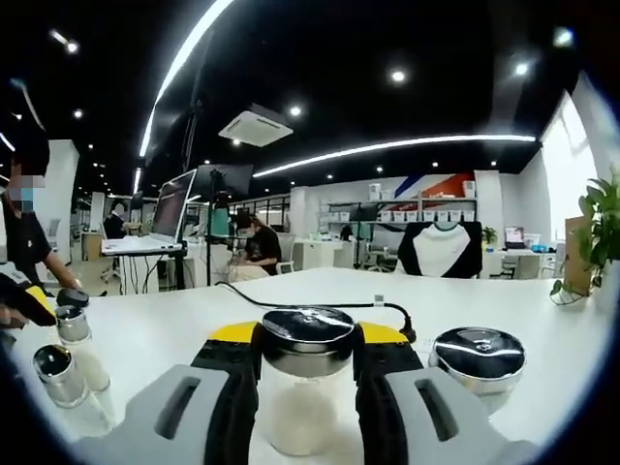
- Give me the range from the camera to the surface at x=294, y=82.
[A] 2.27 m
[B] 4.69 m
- A
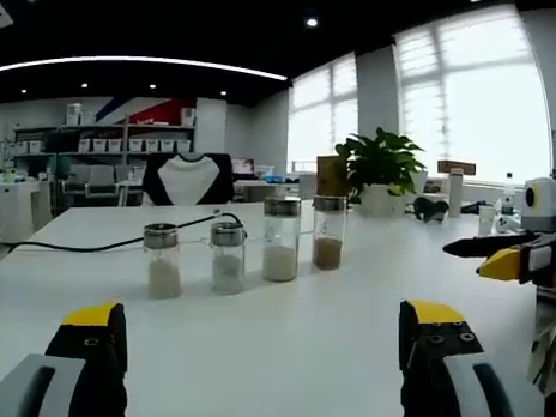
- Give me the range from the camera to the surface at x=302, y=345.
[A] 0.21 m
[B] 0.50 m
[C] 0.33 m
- A
